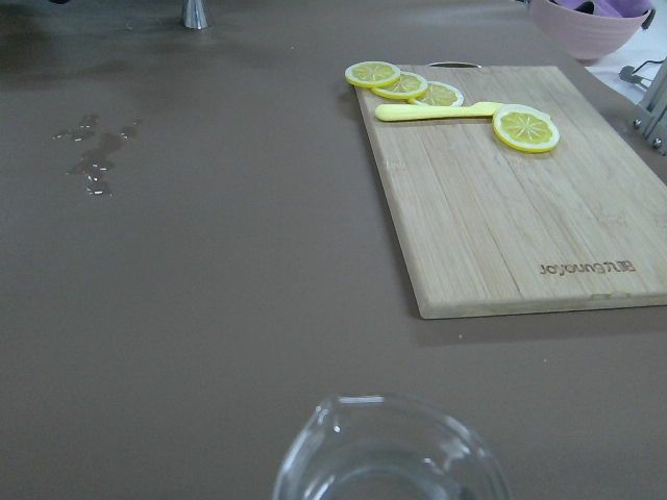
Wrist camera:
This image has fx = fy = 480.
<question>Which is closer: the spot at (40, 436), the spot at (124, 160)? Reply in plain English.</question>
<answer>In the depth comparison of the spot at (40, 436) and the spot at (124, 160), the closer one is the spot at (40, 436).</answer>
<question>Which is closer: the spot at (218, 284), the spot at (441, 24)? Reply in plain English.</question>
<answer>In the depth comparison of the spot at (218, 284) and the spot at (441, 24), the closer one is the spot at (218, 284).</answer>
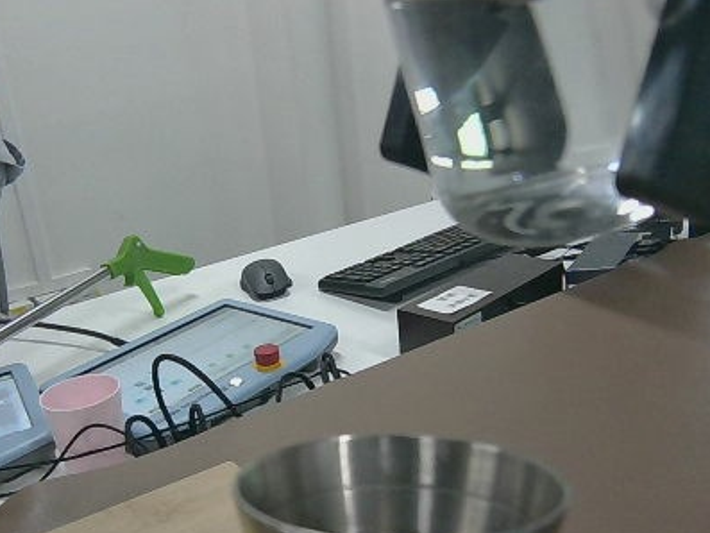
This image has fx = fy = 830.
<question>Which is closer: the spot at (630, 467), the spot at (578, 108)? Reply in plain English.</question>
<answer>In the depth comparison of the spot at (630, 467) and the spot at (578, 108), the closer one is the spot at (578, 108).</answer>
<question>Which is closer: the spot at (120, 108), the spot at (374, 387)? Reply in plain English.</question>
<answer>In the depth comparison of the spot at (120, 108) and the spot at (374, 387), the closer one is the spot at (374, 387).</answer>
